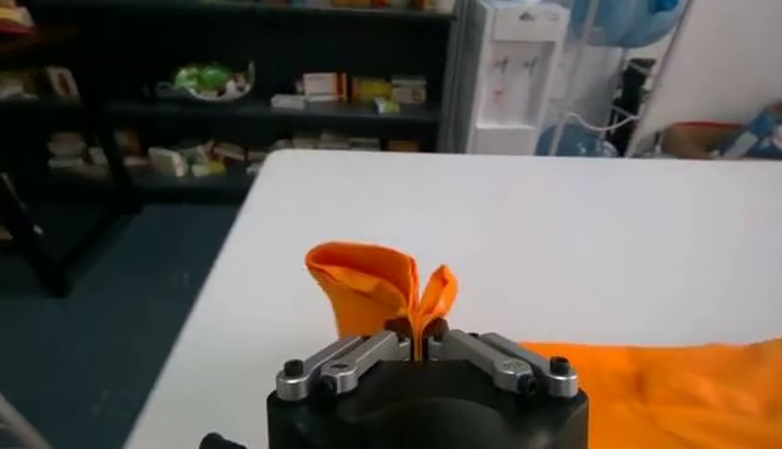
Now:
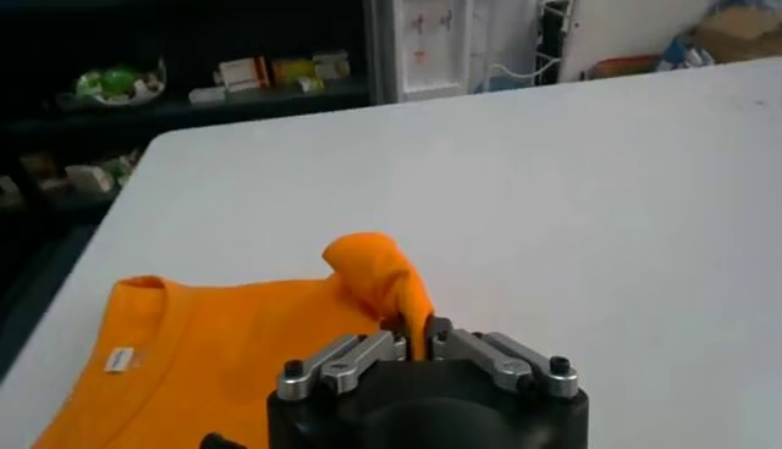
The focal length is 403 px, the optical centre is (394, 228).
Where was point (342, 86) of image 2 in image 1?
[416, 111]
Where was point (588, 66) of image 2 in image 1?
[665, 126]
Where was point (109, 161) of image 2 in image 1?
[188, 149]
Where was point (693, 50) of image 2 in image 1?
[781, 127]
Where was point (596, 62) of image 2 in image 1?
[674, 123]
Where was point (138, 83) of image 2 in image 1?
[230, 83]
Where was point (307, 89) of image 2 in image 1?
[382, 110]
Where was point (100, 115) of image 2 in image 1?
[188, 106]
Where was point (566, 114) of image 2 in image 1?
[668, 195]
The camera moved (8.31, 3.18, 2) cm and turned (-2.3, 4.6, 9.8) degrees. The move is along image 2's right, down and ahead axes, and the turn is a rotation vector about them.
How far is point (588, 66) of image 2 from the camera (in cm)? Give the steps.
Match in image 1: (665, 126)
Lens distortion: small
Without the rotation = (665, 126) rotated by (2.3, -4.6, -9.8) degrees = (602, 73)
Shift in x = 602 - 588 = 14 px
Pixels from centre = 602 - 394 = 208 px
Depth = (focal length * move right - pixels from centre * move ahead) / shift = (403 * 8.31 - 208 * 2) / 14 = (3348.93 - 416) / 14 = 2932.93 / 14 = 209.5 cm
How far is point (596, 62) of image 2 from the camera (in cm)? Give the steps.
Match in image 1: (674, 123)
Lens distortion: small
Without the rotation = (674, 123) rotated by (2.3, -4.6, -9.8) degrees = (610, 69)
Shift in x = 610 - 596 = 14 px
Pixels from centre = 610 - 394 = 216 px
Depth = (focal length * move right - pixels from centre * move ahead) / shift = (403 * 8.31 - 216 * 2) / 14 = (3348.93 - 432) / 14 = 2916.93 / 14 = 208.4 cm
